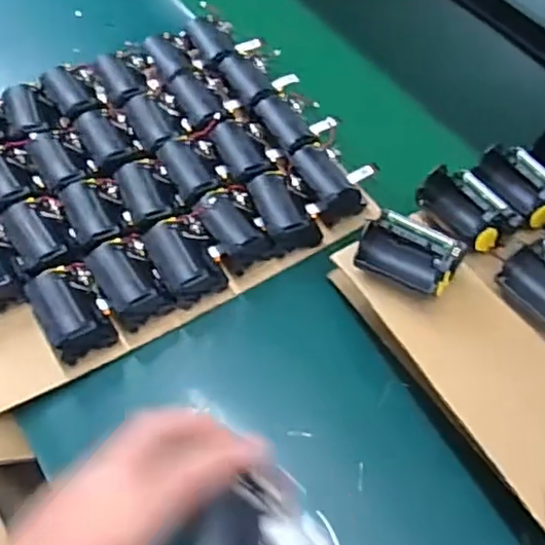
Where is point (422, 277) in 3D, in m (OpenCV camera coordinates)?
(0.106, 0.003, 0.439)

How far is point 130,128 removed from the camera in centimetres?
60.4

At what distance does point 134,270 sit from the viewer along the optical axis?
49.4 cm

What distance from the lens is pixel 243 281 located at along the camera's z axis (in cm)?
53.5

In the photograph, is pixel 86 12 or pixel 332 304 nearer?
pixel 332 304

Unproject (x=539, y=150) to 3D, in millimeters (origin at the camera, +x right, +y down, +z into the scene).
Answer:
(229, -105, 536)

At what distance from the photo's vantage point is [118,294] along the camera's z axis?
1.605 feet

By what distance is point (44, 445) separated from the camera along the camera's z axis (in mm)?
465

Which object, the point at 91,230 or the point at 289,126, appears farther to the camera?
the point at 289,126

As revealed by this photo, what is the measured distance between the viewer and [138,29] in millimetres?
723

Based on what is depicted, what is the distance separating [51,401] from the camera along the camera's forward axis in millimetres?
480

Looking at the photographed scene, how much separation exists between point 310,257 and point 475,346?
0.16 m

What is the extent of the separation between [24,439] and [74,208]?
193 mm

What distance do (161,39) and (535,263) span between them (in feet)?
1.38

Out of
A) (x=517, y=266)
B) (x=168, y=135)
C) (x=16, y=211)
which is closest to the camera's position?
(x=517, y=266)

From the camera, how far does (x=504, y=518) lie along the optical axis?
1.444 ft

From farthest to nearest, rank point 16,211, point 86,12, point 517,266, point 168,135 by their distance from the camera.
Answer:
point 86,12 > point 168,135 > point 16,211 > point 517,266

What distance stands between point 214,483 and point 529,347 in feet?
0.85

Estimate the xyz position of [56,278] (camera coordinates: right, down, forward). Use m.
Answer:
(-0.169, 0.004, 0.486)

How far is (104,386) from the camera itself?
491 millimetres

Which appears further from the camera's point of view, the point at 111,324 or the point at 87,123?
the point at 87,123

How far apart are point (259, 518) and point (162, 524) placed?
61 mm

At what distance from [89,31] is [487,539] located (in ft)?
2.15
